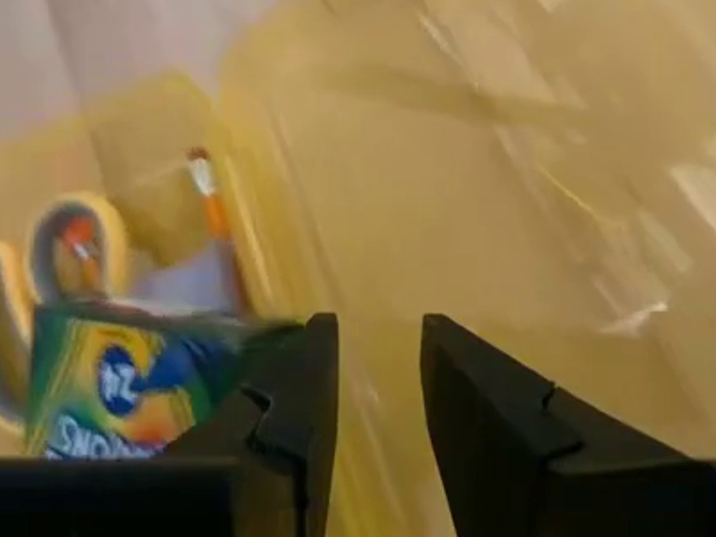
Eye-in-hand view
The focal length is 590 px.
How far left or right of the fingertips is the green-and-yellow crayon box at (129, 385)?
Seen from the wrist camera, the green-and-yellow crayon box at (129, 385) is offset from the fingertips by 2.4 inches left.
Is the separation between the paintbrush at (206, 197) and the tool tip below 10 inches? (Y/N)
Y
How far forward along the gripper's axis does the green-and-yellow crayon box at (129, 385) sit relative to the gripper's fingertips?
Counting only the direction the gripper points, the green-and-yellow crayon box at (129, 385) is ahead of the jaw tips by 1.0 inches.
